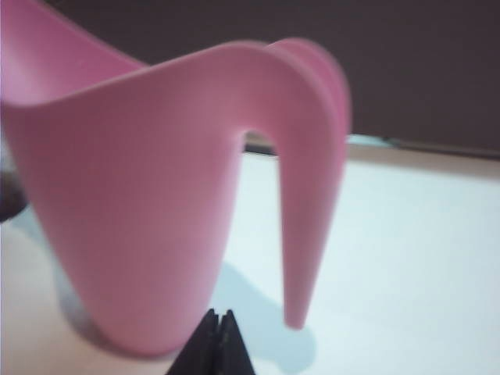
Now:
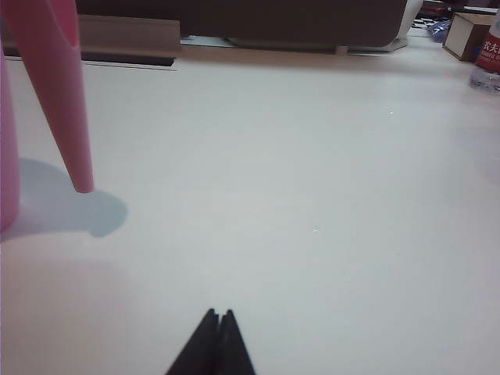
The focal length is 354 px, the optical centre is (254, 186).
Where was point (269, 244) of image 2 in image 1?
out of view
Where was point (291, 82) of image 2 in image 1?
[470, 194]
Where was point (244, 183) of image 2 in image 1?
[449, 332]
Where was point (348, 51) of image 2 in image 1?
out of view
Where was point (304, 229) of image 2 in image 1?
out of view
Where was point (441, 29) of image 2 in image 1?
out of view
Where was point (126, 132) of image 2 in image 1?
hidden
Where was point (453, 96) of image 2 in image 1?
out of view
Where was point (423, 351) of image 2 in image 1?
out of view
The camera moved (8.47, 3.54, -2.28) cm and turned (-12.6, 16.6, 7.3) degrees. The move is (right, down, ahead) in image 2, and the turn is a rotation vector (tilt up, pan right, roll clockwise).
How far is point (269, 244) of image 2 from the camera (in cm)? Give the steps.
Same point in image 1: out of view, so can't triangulate
Estimated depth ≈ 29.5 cm
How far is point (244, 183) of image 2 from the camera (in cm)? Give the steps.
Same point in image 1: (449, 332)
Lens distortion: small
Corrected for the turn = (449, 332) rotated by (12.6, -16.6, -7.3) degrees = (334, 221)
Shift in x = 334 − 244 = 90 px
Pixels from centre = 334 − 254 = 80 px
Depth = (focal length × move right − pixels from centre × move ahead) / shift = (354 × 8.47 − 80 × (-2.28)) / 90 = (2998.38 − (-182.4)) / 90 = 3180.78 / 90 = 35.3 cm
